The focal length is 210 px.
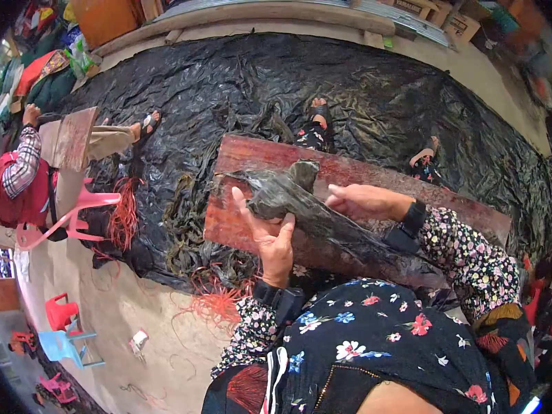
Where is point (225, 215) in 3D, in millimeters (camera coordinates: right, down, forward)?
(-113, 20, 469)

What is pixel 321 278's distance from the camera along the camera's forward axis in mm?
475

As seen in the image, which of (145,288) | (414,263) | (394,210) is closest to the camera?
(394,210)

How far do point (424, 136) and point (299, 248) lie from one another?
0.907 meters

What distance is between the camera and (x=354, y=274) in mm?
452

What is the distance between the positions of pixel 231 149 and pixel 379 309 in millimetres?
427

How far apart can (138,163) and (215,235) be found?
0.859 meters

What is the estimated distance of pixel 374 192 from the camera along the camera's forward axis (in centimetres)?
33.4

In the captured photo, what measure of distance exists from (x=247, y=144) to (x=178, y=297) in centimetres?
80.4

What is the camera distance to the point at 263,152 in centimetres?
45.1

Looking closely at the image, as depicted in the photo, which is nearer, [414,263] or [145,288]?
[414,263]

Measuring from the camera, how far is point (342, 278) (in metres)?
0.459

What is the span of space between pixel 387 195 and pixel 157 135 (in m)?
1.123

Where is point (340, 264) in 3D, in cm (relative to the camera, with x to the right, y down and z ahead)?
(14.3, 12.8, 44.3)

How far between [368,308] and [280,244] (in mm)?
171

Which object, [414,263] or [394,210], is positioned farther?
[414,263]

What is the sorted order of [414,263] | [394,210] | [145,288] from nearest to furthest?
[394,210]
[414,263]
[145,288]

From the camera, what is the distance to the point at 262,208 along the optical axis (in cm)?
32.1

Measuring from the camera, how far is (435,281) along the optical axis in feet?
1.357

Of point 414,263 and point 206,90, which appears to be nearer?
point 414,263

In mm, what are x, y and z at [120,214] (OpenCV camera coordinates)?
(-856, 42, 938)

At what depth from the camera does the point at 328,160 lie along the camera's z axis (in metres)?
0.429

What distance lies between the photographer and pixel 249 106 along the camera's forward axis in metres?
0.923
